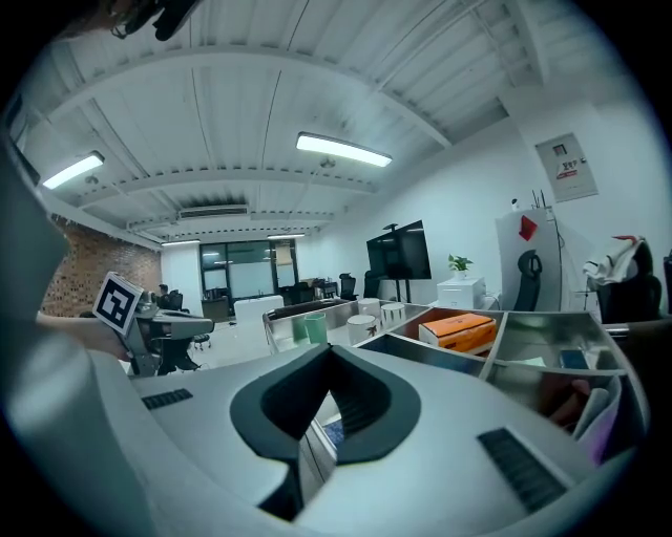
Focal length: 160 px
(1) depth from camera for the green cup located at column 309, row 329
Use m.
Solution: 0.459 m
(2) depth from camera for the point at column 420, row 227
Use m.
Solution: 1.612 m
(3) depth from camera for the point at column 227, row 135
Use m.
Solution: 1.295 m
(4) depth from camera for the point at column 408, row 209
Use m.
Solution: 2.271 m
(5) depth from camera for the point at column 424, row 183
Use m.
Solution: 1.942 m
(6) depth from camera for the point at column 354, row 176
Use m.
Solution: 2.597 m
